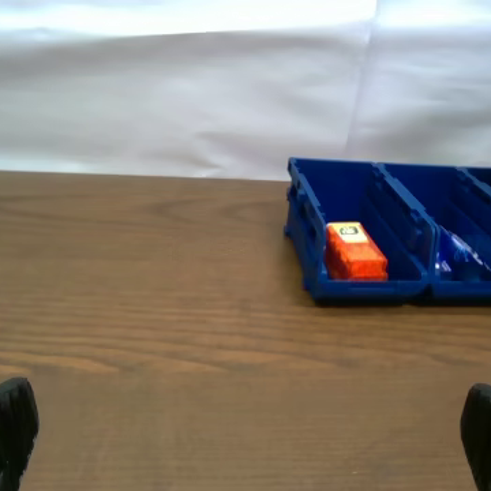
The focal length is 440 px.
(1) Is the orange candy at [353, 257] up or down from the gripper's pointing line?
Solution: Down
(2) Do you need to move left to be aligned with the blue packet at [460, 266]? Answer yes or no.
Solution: No
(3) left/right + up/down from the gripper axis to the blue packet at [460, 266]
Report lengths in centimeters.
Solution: Right: 19.0 centimeters / down: 13.1 centimeters
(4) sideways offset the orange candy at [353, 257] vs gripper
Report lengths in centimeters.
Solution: Right: 8.2 centimeters
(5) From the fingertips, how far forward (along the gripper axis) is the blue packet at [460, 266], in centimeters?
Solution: Approximately 31.0 centimeters
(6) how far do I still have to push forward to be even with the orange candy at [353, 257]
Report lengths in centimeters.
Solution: Approximately 27.9 centimeters
